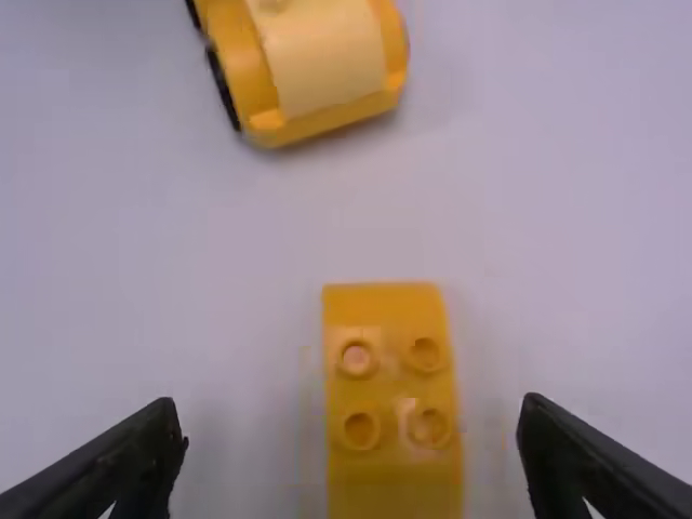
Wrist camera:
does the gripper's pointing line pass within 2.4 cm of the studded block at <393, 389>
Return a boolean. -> true
